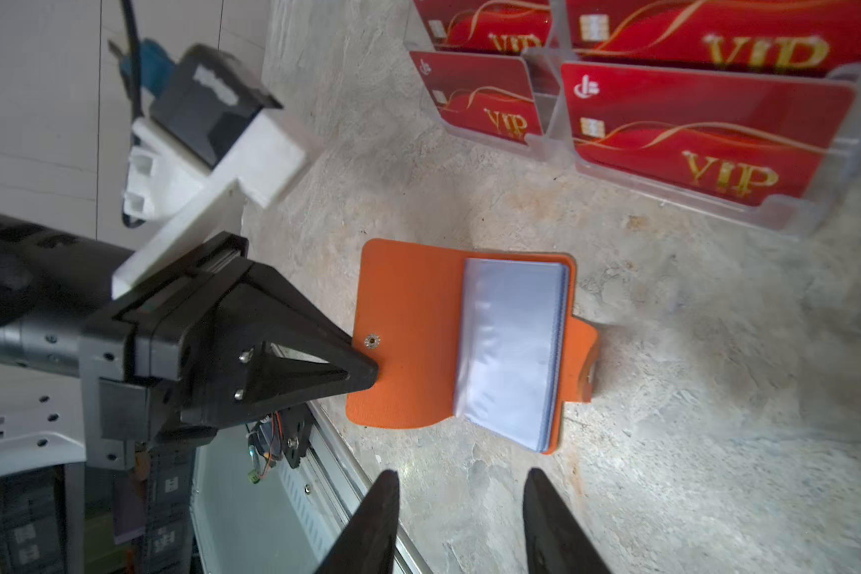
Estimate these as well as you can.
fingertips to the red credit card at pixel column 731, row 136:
9.2 centimetres right, 8.2 centimetres up, 5.8 centimetres forward
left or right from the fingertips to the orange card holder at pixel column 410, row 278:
Left
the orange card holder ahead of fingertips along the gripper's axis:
10.4 centimetres
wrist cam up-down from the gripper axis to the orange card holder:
1.4 centimetres up
